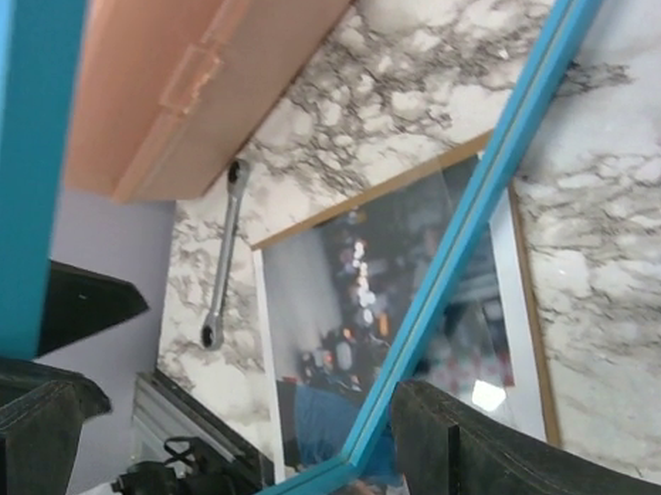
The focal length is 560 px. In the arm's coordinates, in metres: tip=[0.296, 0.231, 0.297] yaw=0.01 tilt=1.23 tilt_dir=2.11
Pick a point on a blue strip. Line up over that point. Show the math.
Blue strip: at (10, 298)
Where the gripper would land: (654, 368)
Gap right in the picture: about -0.061 m
Gap up in the picture: about 0.029 m
Picture right, in the arm's axes = (cos(yaw), sin(yaw)) = (cos(0.01), sin(0.01)) = (1.000, 0.010)
Picture up, in the arm's axes = (-sin(yaw), cos(yaw)) = (-0.010, 1.000)
Move = gap right * picture right + gap up * picture up = -0.061 * (1.000, 0.010) + 0.029 * (-0.010, 1.000) = (-0.061, 0.028) m
Goal = tip + move = (0.296, 0.231) + (-0.061, 0.028) = (0.235, 0.259) m
Distance to move = sqrt((-0.061)^2 + 0.028^2) = 0.067 m
Lined up before moving (within 0.02 m)? 0.067 >= 0.02, so no
